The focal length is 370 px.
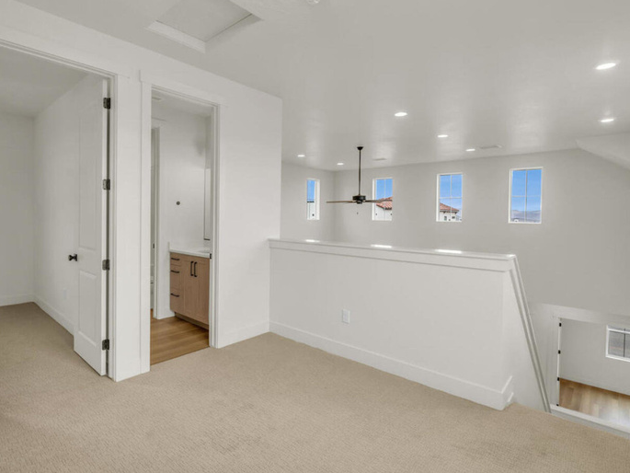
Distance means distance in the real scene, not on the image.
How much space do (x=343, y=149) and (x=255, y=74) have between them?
4.28 metres

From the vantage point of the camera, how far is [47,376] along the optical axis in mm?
2784

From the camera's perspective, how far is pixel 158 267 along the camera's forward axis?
15.1 ft

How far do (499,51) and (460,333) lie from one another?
2.21 m

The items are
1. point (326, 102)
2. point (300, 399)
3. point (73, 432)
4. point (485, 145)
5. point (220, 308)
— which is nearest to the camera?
point (73, 432)

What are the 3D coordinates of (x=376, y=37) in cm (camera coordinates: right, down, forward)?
(43, -146, 272)

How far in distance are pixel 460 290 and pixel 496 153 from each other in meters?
5.88

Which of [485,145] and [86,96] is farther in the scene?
[485,145]

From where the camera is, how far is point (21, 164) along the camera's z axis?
4.68 metres

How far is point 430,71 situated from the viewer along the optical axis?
134 inches

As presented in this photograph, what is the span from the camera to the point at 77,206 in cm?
329

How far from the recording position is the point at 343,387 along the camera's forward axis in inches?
118

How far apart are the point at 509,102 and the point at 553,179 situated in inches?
162

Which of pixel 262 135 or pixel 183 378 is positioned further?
pixel 262 135

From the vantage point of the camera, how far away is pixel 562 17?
2509 mm

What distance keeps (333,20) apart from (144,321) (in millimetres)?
2656

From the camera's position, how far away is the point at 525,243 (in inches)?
318

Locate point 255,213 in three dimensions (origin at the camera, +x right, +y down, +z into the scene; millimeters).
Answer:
(-666, -260, 3936)

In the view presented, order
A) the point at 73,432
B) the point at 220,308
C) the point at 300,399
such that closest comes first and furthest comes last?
the point at 73,432 → the point at 300,399 → the point at 220,308

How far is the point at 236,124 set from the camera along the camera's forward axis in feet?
11.9

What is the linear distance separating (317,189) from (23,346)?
8.21m

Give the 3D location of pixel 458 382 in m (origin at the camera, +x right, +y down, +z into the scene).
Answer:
(1.06, 1.10, 3.00)

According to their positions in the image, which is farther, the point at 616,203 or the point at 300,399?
the point at 616,203
